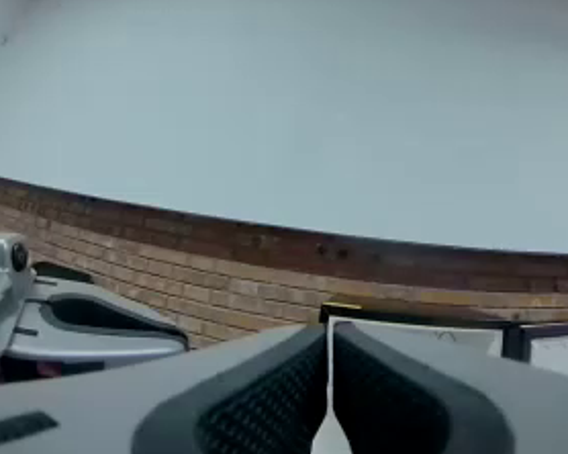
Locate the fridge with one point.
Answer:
(456, 350)

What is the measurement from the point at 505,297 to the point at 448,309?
0.213 m

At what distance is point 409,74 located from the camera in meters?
0.953

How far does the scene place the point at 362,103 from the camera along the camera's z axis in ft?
3.201

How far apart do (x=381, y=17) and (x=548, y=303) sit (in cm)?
127.0

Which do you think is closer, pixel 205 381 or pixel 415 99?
pixel 205 381

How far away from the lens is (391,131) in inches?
37.17

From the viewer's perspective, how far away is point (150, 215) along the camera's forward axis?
49.36 inches

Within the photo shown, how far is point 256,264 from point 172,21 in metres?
1.146

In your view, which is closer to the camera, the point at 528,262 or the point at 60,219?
the point at 528,262

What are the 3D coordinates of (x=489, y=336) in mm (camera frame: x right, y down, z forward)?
(426, 250, 570)

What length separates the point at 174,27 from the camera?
1.195 metres

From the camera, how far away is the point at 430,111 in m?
0.925

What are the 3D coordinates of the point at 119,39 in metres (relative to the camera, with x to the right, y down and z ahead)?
(-0.832, -0.869, 1.262)

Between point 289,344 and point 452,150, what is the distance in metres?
1.007

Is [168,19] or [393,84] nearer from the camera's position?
[393,84]

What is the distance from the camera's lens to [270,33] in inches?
42.77

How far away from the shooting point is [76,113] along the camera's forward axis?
125.3 cm
